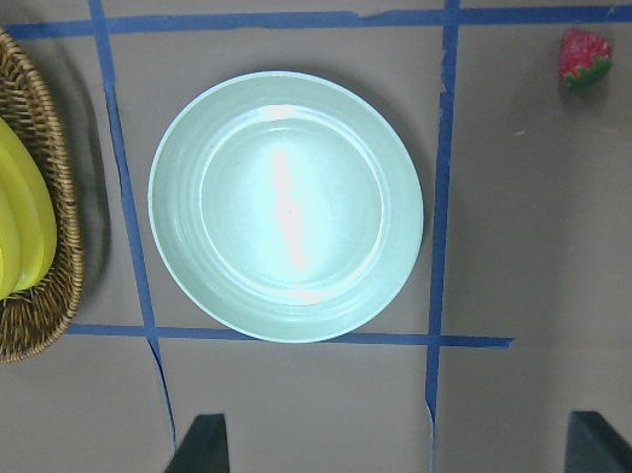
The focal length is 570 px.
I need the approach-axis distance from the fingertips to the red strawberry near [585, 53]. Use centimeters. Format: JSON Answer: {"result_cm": 21.7}
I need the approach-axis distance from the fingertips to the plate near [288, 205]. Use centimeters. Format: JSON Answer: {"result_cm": 26.8}
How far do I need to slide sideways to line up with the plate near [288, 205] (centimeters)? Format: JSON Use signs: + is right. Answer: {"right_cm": -6.6}
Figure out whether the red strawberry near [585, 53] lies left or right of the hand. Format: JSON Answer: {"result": "right"}
